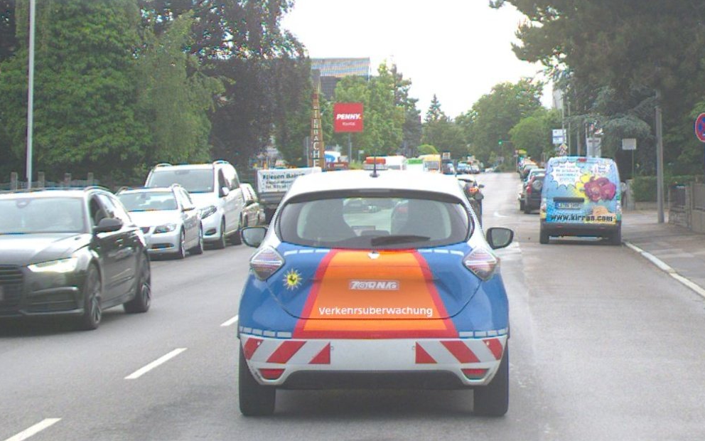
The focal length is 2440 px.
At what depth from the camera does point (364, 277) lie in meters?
14.4

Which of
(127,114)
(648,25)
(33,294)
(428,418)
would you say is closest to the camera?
(428,418)

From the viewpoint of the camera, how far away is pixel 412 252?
14438mm

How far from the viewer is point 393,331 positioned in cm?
1435

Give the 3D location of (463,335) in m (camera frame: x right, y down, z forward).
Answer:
(0.65, 0.67, 14.32)

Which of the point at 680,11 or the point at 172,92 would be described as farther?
the point at 172,92

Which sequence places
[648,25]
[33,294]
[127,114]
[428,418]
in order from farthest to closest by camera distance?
[127,114] > [648,25] > [33,294] > [428,418]

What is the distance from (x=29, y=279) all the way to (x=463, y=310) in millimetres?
10976

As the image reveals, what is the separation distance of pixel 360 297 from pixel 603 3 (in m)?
40.9

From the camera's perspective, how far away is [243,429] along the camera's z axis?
14.4 metres

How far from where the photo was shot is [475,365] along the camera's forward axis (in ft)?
47.1

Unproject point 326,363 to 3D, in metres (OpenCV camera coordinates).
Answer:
(-0.15, 0.84, 14.36)

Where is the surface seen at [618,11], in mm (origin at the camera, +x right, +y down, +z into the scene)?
(5938, -4614, 54094)

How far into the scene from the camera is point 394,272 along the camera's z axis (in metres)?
14.4

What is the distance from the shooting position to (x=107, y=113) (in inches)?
2458

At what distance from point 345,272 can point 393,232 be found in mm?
370

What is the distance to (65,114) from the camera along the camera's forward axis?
62402mm

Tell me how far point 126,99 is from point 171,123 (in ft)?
5.26

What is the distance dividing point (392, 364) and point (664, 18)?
4034cm

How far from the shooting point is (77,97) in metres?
62.2

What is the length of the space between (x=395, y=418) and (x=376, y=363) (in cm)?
73

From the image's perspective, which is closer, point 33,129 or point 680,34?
point 680,34

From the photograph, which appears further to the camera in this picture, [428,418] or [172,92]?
[172,92]
